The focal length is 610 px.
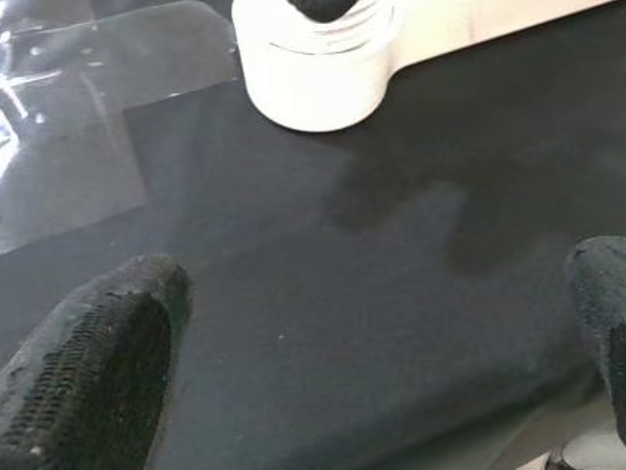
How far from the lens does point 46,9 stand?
23.1 cm

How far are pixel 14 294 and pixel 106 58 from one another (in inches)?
3.62

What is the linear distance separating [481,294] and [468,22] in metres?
0.101

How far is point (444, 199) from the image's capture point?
200 millimetres

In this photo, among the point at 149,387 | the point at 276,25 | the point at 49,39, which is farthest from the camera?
the point at 49,39

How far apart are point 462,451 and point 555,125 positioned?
119 mm

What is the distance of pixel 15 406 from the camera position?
0.207 ft

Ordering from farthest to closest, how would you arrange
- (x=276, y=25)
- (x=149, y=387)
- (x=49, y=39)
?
(x=49, y=39) > (x=276, y=25) > (x=149, y=387)

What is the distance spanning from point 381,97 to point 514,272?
0.077 m

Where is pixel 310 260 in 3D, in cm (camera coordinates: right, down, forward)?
(-0.1, 0.8, 19.0)

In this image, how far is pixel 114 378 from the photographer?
0.238ft

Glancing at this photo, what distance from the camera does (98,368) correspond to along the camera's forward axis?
0.228 feet

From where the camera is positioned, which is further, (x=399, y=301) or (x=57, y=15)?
(x=57, y=15)

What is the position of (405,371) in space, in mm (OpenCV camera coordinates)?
(27, 39, 176)

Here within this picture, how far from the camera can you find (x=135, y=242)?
0.628 ft

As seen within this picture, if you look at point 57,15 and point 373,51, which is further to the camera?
point 57,15

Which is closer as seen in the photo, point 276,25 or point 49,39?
point 276,25

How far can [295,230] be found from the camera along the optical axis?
19.4 centimetres

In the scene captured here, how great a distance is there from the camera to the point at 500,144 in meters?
0.210

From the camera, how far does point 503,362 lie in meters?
0.178

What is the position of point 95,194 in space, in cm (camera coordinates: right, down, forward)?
(-7.0, -1.3, 19.9)

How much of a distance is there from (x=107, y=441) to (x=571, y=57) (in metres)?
0.222

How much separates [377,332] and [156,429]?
0.338ft
